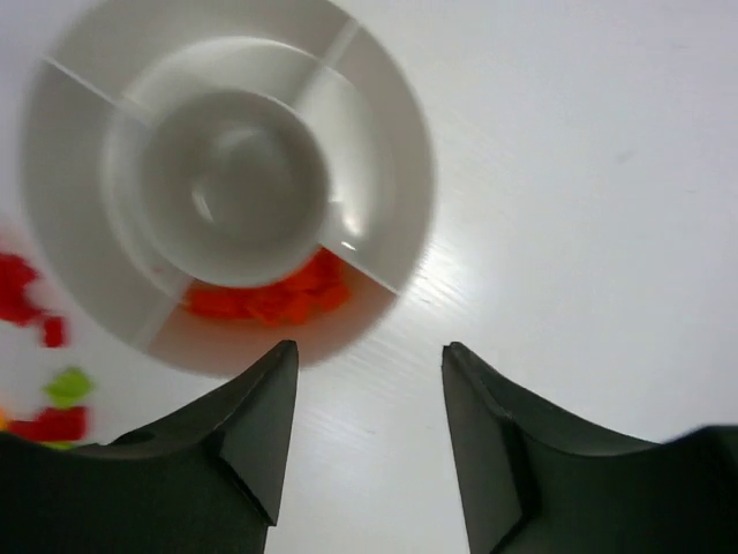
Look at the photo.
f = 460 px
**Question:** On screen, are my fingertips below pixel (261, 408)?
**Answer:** no

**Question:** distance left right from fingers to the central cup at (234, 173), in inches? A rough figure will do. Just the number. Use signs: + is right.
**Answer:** -3

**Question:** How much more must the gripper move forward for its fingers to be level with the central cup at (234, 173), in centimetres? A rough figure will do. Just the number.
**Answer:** 11

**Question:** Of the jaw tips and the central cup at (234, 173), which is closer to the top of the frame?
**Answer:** the central cup at (234, 173)

